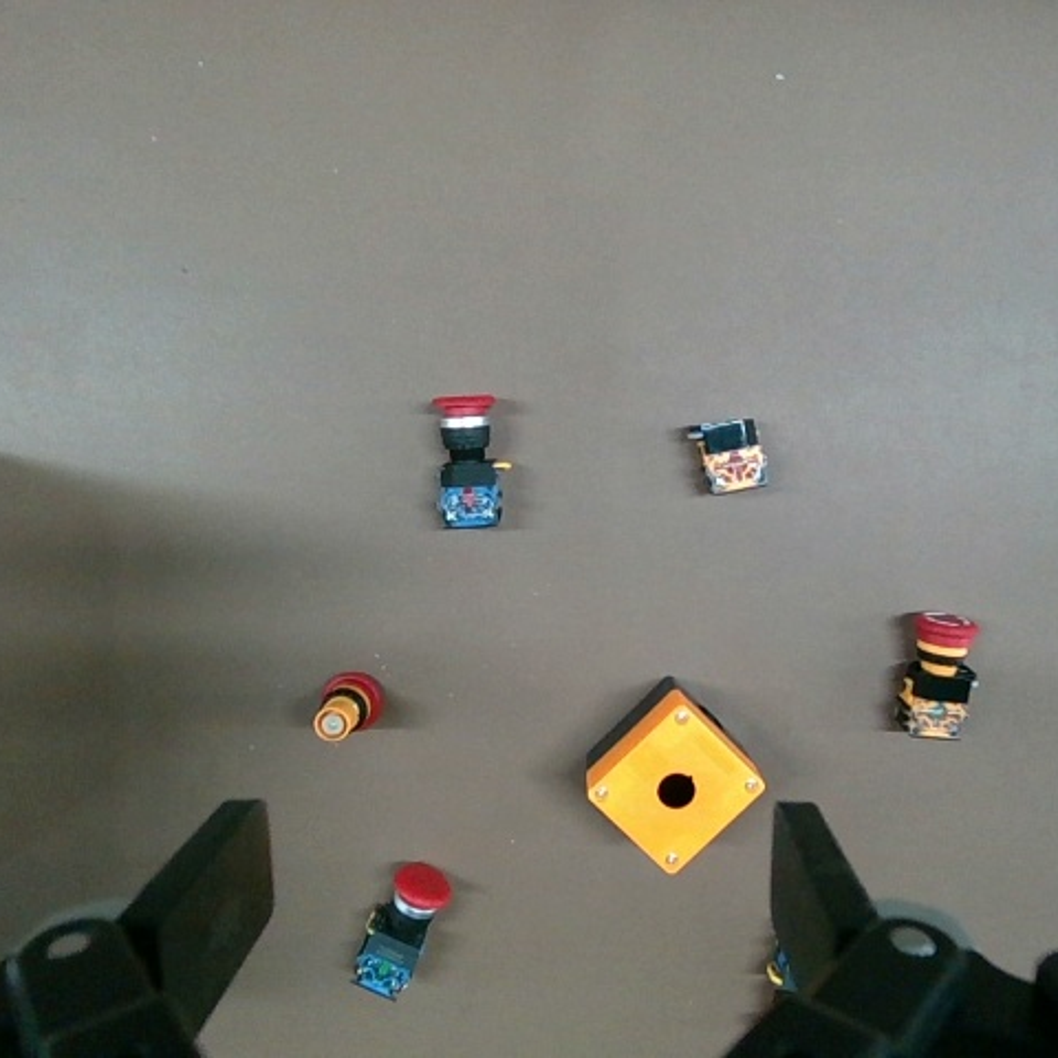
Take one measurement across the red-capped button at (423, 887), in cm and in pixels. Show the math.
Physical size ≈ 3.5 cm
Opposite edges: (395, 887), (450, 887)
Size in pixels = 450 − 395 = 55 px
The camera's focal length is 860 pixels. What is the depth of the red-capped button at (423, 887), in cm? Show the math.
Distance = focal length × physical size ÷ size in pixels = 860 × 3.5 ÷ 55 = 54.7 cm
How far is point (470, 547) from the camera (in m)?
0.528
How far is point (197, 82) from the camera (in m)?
0.493
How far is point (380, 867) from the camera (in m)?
0.553
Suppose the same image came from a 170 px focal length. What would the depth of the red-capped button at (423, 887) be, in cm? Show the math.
Distance = focal length × physical size ÷ size in pixels = 170 × 3.5 ÷ 55 = 10.8 cm
